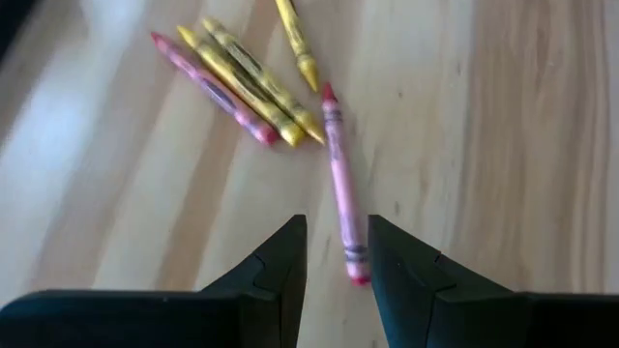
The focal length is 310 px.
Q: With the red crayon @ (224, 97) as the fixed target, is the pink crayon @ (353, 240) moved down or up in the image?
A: up
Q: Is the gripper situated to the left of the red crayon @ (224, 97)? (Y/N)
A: N.
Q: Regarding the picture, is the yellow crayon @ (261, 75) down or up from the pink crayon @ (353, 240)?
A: up
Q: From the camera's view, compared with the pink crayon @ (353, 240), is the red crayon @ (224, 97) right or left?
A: left
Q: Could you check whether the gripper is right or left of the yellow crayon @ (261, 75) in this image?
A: right
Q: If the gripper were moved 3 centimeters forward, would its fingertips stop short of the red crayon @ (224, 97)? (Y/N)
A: Y.
